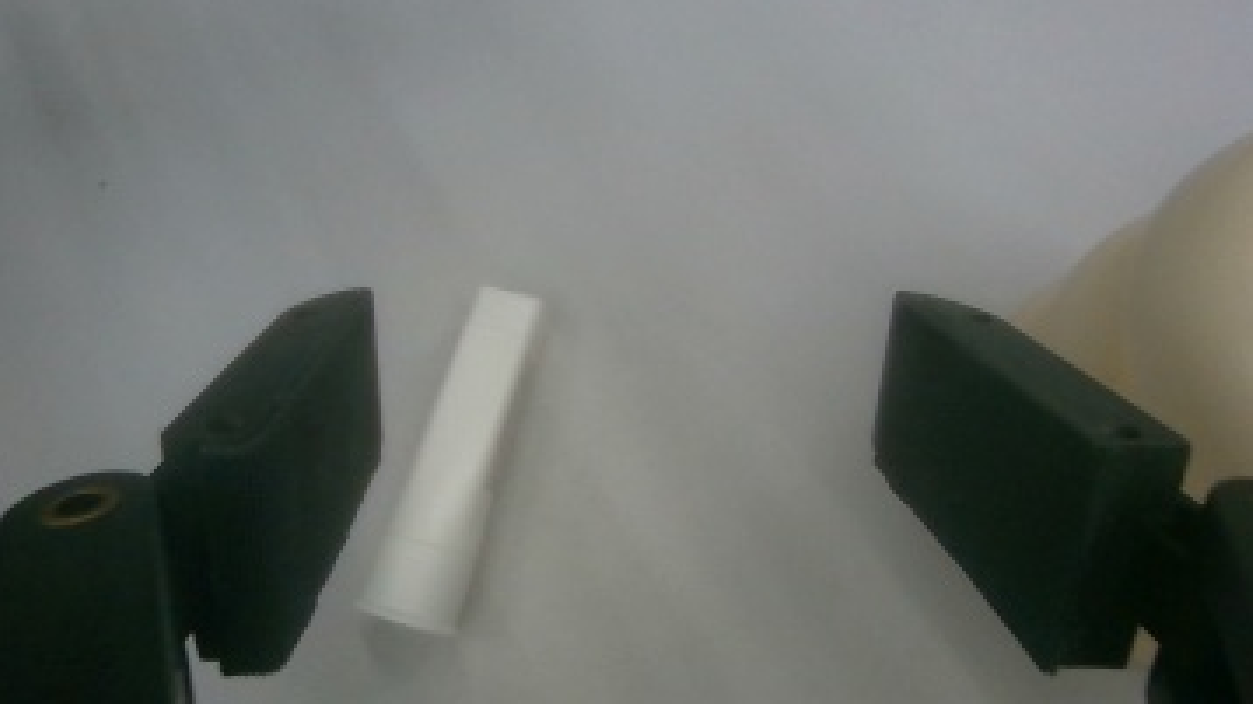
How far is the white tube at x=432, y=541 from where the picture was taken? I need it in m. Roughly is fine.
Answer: 0.18 m
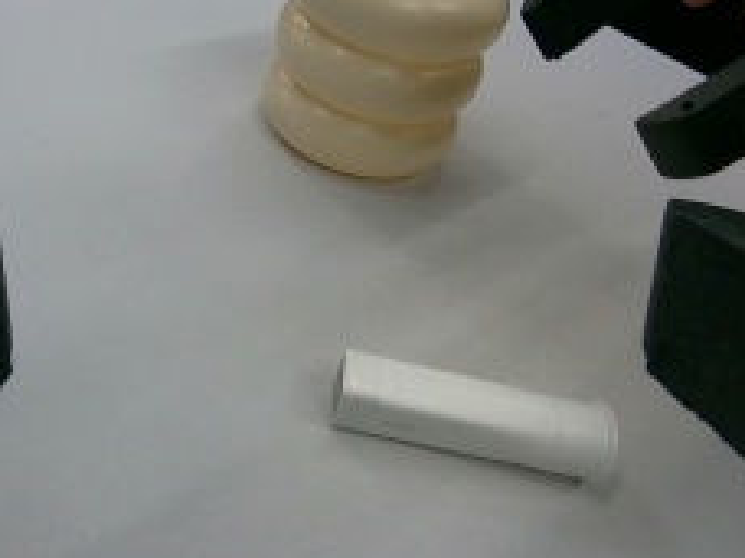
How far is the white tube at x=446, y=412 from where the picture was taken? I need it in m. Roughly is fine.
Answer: 0.23 m
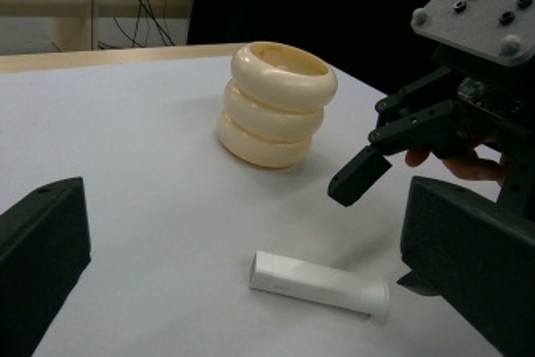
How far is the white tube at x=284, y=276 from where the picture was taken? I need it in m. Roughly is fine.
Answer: 0.23 m
